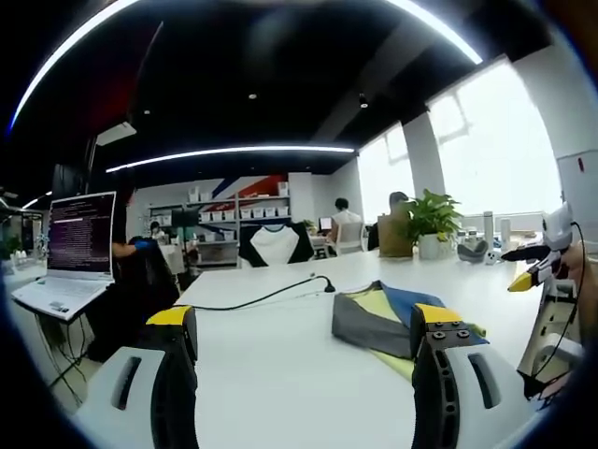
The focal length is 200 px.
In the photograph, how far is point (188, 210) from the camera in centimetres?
342.4

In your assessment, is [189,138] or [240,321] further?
[189,138]

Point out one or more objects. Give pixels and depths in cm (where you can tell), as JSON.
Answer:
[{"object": "white table", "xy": [280, 374], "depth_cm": 23.8}, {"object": "black cable", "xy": [271, 295]}, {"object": "open laptop", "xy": [79, 245]}]

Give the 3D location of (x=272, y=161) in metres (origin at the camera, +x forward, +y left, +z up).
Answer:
(5.034, 0.882, 1.606)

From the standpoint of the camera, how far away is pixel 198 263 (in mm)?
4516

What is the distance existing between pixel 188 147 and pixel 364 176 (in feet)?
12.985

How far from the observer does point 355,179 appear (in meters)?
4.723

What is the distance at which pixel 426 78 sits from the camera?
5.630 feet

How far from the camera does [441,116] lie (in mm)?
2060

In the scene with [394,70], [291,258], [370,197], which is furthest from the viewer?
[370,197]

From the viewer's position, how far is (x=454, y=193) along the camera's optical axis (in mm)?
2119

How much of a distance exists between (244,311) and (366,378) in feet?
1.276

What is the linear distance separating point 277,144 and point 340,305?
4020mm

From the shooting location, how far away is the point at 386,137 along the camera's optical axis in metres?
3.434

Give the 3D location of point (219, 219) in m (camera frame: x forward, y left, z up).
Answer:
(4.929, 2.317, 0.061)

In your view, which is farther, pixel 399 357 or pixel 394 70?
pixel 394 70

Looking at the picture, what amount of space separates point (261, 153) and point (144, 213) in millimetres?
3959

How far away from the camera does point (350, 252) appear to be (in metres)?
2.874
